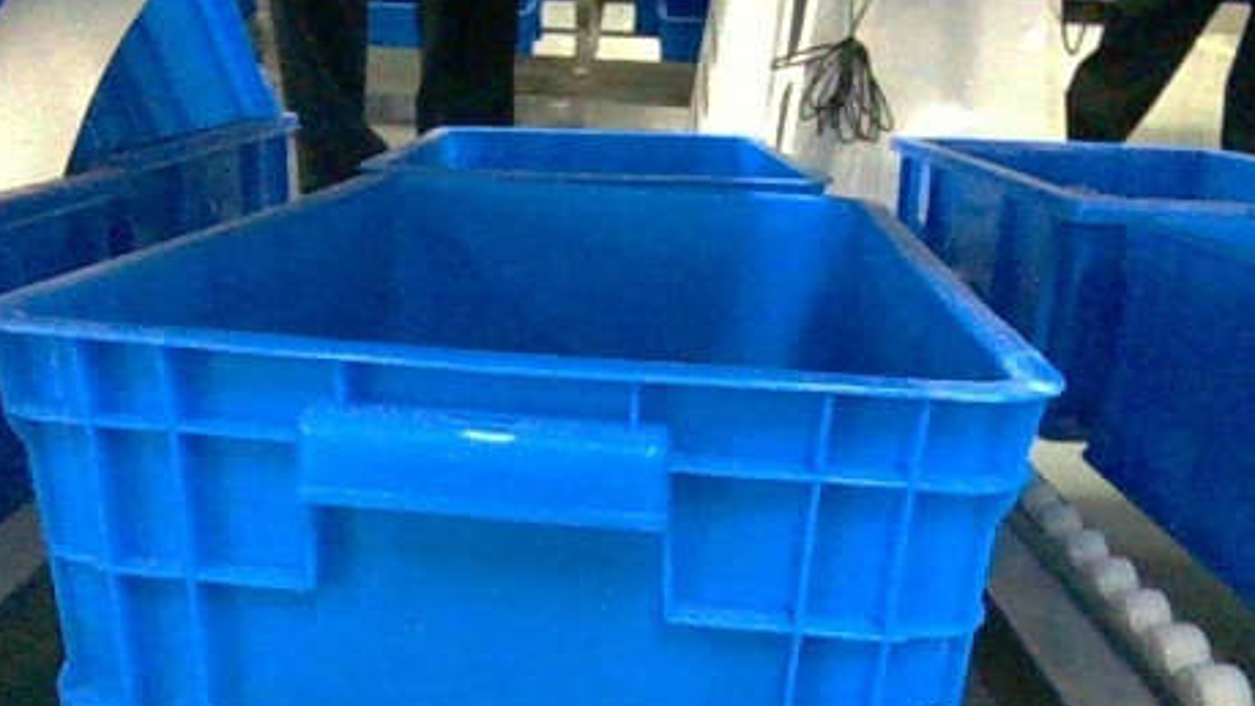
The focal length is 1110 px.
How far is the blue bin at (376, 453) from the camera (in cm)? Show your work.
Actual size: about 29.3 cm
Edge pixels: (3, 410), (1000, 527)
Apparent size = sqrt((1000 - 3)^2 + (527 - 410)^2) = 1004 px
Distance from the camera = focal length * actual size / apparent size = 1110 * 29.3 / 1004 = 32.4 cm
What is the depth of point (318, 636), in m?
0.344
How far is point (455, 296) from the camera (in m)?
0.723
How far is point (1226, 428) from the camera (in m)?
0.569
